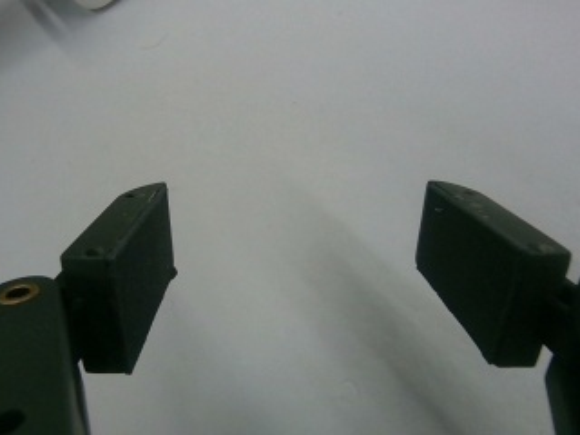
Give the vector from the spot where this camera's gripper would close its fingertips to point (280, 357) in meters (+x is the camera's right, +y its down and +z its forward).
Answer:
(-0.006, 0.044, 0.029)

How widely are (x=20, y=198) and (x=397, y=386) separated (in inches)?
8.82

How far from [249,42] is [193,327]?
17.8cm

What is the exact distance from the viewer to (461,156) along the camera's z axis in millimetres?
168

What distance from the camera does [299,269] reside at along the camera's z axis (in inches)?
6.23

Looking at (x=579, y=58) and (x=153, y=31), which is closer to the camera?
(x=579, y=58)

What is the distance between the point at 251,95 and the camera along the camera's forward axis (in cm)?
21.9

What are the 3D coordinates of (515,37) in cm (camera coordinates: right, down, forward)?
(10.9, -8.7, 19.6)

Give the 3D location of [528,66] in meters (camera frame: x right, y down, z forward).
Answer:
(0.108, -0.069, 0.185)

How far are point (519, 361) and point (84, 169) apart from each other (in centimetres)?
22.4

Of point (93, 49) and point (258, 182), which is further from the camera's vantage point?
point (93, 49)

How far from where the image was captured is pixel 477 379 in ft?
0.409

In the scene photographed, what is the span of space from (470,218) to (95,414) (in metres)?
0.148

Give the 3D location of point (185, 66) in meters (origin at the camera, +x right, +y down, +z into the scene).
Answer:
(-0.067, -0.097, 0.248)

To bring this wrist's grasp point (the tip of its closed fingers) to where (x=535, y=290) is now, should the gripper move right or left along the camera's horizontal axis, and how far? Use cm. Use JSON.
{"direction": "right", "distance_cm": 4.2}

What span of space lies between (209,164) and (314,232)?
0.070m

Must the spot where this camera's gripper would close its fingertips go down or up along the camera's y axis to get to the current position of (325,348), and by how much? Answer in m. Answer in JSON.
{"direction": "down", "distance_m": 0.040}

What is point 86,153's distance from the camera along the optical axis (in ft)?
0.748

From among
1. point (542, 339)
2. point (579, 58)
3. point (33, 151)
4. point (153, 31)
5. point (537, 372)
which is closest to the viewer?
point (542, 339)

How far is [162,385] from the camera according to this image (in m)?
0.146

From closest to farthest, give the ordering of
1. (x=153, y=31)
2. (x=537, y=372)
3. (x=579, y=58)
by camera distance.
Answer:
1. (x=537, y=372)
2. (x=579, y=58)
3. (x=153, y=31)

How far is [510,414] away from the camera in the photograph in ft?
0.388

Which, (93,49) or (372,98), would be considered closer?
(372,98)

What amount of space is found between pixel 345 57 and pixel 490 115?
0.083 meters

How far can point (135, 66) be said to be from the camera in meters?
0.262

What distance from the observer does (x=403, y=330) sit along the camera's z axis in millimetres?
137

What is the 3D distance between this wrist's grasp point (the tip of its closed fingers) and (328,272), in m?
0.046
